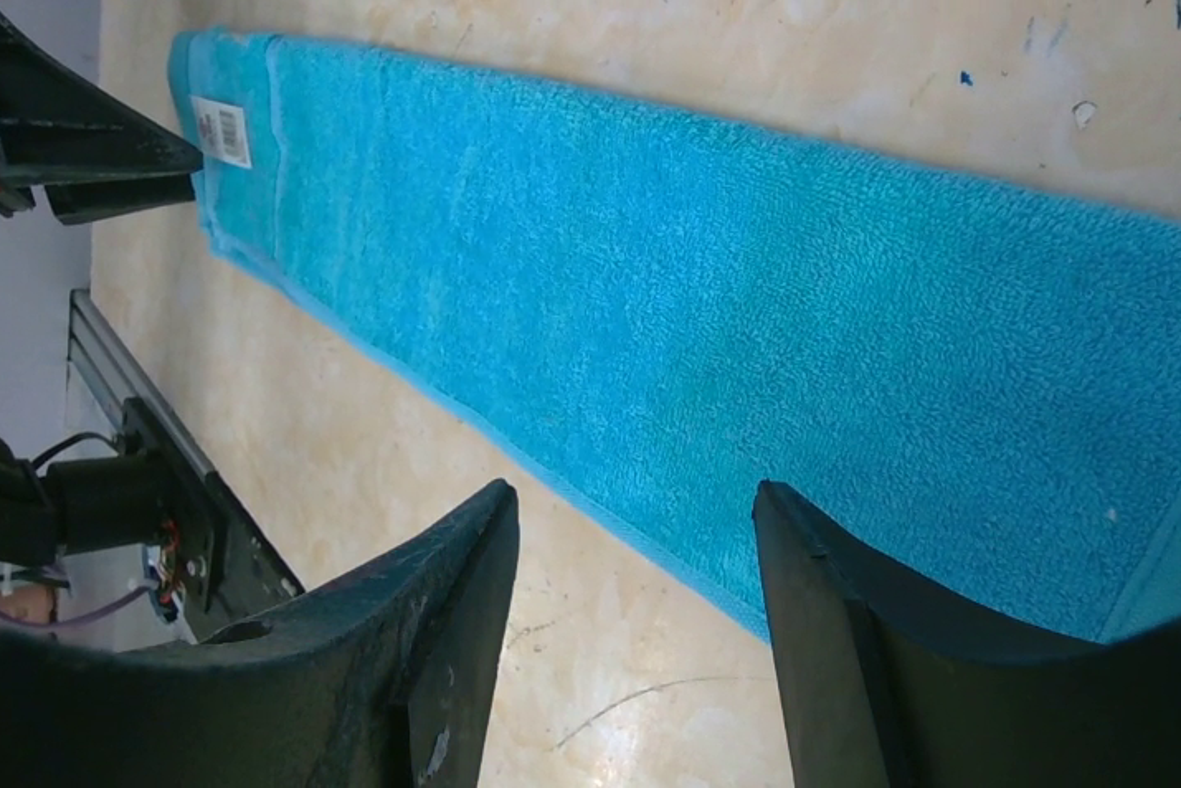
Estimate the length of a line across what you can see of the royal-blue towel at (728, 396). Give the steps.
Real size ~ 12.3 cm
Opposite edges: (687, 581), (788, 136)
Size in pixels = sqrt((788 - 687)**2 + (581 - 136)**2) = 456 px
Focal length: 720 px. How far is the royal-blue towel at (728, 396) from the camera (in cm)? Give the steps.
Distance from the camera = focal length * real size / size in pixels = 720 * 12.3 / 456 = 19.4 cm
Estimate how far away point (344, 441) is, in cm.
34.6
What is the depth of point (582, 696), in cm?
24.6
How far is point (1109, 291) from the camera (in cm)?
13.4
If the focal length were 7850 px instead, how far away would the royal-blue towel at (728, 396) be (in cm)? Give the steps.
Distance from the camera = focal length * real size / size in pixels = 7850 * 12.3 / 456 = 211.7 cm
